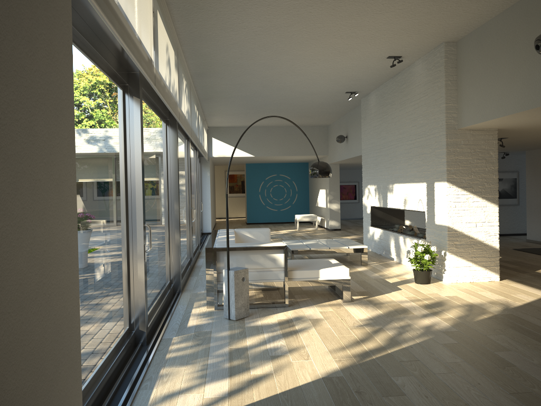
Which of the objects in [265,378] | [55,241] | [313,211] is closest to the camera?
[55,241]

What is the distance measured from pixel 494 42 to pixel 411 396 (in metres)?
4.00

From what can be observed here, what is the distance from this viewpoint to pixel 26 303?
4.59 ft

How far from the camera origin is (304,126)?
13.5 metres

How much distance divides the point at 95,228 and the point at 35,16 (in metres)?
1.64

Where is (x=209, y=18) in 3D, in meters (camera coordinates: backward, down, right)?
(-4.94, -1.88, -0.64)

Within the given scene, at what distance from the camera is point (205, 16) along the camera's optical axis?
192 inches

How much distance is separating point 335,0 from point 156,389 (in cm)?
374

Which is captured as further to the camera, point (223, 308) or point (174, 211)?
point (174, 211)

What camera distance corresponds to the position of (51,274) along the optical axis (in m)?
1.60

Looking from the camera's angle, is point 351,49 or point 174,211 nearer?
point 174,211

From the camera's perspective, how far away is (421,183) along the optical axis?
6.71 meters

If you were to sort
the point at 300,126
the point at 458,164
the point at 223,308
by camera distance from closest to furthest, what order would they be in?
the point at 223,308 → the point at 458,164 → the point at 300,126

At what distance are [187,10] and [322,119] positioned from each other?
7941mm

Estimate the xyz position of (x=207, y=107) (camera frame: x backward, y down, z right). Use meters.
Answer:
(-10.12, -1.94, -1.36)

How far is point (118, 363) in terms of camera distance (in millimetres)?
3233

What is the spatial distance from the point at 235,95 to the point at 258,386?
680cm

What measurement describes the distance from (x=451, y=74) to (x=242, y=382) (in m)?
4.69

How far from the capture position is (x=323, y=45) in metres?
5.96

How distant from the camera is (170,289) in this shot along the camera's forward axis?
5451 millimetres

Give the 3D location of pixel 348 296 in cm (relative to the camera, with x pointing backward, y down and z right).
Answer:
(-505, 107, 85)

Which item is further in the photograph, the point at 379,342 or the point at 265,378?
the point at 379,342

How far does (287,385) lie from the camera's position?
9.68 feet
